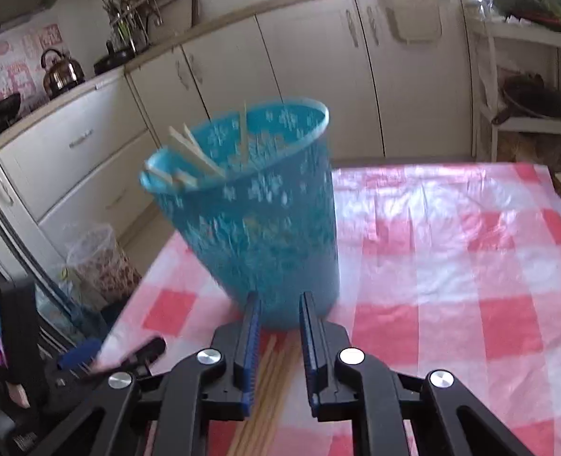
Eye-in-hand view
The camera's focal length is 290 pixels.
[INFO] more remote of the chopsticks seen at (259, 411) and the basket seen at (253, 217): chopsticks
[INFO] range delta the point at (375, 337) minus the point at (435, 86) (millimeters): -623
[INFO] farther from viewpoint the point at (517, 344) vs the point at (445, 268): point at (445, 268)
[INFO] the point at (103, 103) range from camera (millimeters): 1079
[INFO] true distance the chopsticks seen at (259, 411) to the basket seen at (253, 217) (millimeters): 147
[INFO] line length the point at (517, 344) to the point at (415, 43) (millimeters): 974
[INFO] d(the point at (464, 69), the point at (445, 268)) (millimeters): 917
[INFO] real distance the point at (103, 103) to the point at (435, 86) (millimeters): 1395
